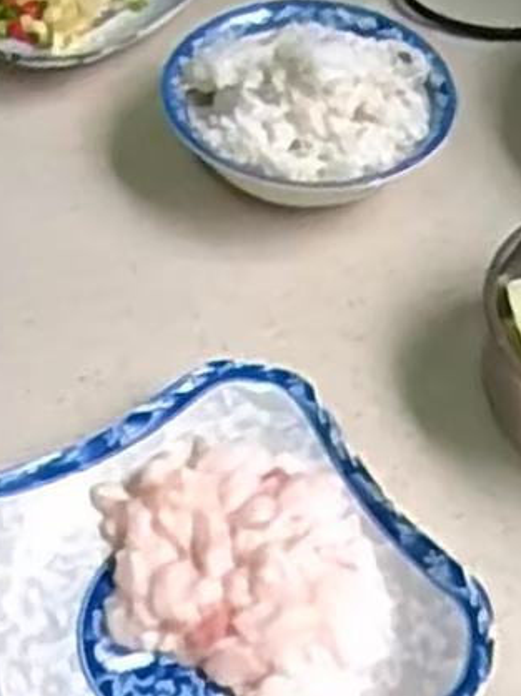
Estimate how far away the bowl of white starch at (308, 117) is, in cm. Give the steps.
Edge pixels: (163, 103), (457, 103)
True size ≈ 15.6 cm
Size in the image = 457 − 163 = 294 px
Focal length ≈ 1220 px
Distance from the camera = focal length × true size ÷ size in the image = 1220 × 15.6 ÷ 294 = 64.7 cm
